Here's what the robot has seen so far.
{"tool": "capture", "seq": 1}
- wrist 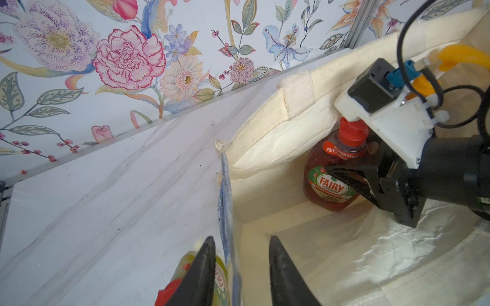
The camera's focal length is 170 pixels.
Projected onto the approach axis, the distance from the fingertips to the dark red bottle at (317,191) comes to 16 cm.
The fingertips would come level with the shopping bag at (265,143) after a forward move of 12 cm.
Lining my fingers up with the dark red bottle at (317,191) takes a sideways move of 13 cm right.
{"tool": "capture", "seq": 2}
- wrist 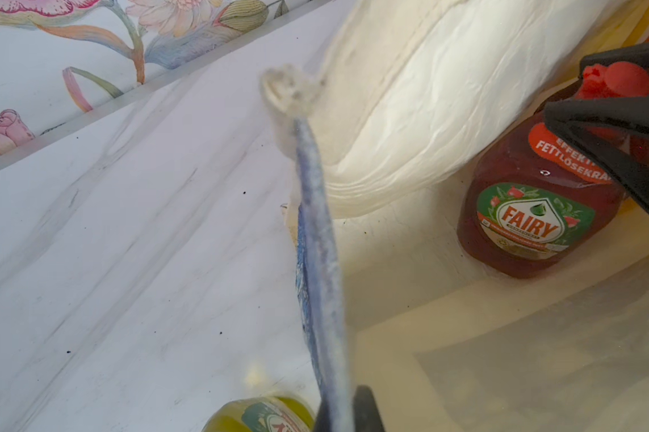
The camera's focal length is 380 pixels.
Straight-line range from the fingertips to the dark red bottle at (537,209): 18 cm.
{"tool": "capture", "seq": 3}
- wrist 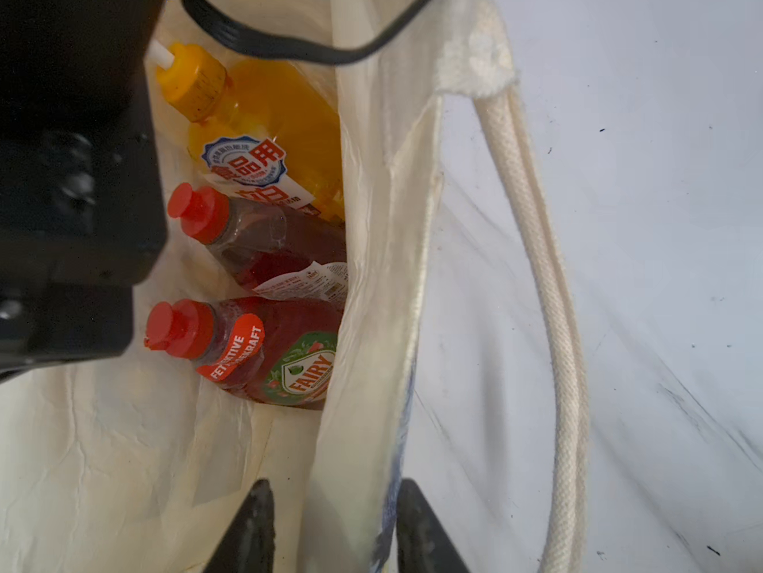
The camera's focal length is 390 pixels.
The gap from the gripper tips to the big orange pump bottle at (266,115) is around 19 cm.
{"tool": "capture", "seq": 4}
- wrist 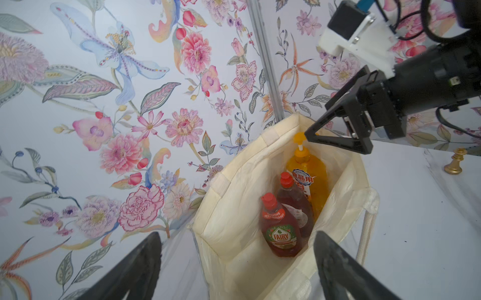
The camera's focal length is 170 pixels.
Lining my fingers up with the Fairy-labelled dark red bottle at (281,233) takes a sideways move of 10 cm right.
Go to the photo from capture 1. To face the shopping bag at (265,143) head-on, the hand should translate 3 cm right and 0 cm up.
